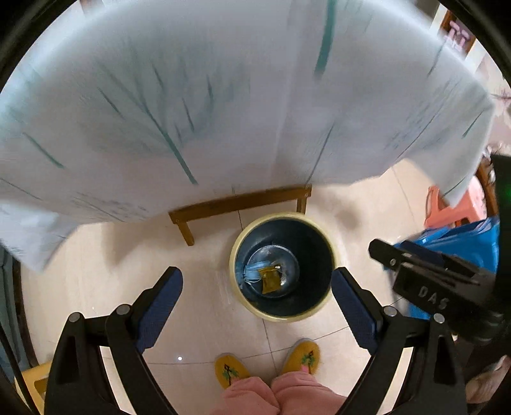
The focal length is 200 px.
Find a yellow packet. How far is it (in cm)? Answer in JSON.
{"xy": [270, 277], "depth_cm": 59.9}
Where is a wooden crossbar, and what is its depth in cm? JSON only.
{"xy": [240, 200], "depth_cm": 51.9}
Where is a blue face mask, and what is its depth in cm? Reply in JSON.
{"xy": [252, 272], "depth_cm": 59.9}
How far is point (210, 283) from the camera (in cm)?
60.1
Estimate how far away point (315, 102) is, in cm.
9.3
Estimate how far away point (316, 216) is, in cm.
67.7
